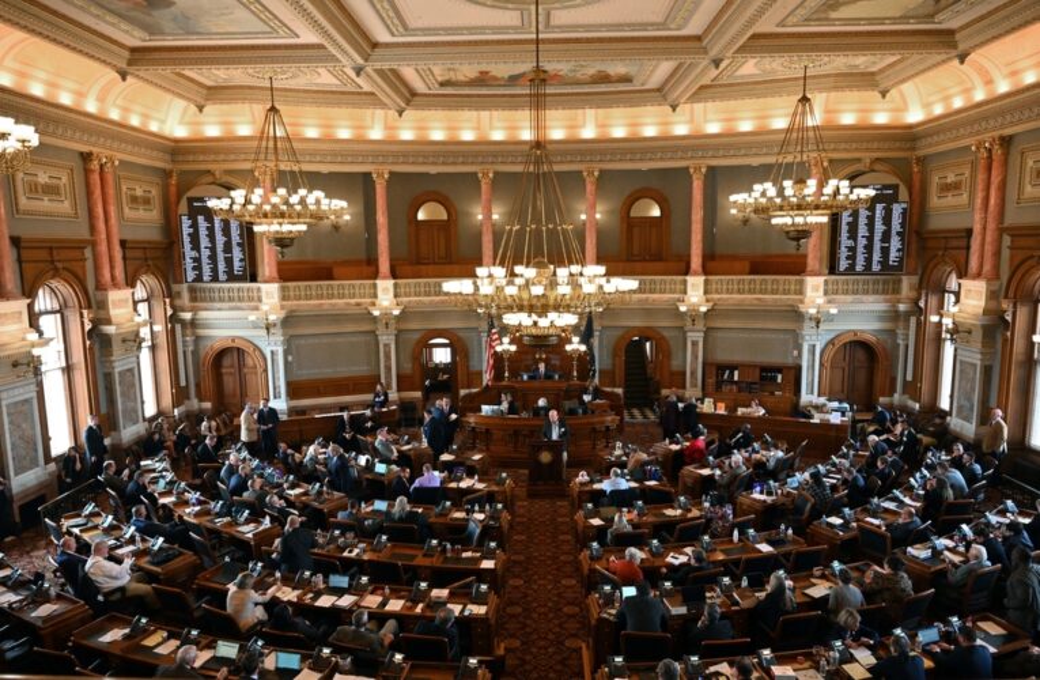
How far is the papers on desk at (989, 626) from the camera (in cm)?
737.1
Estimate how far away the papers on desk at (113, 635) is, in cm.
748.4
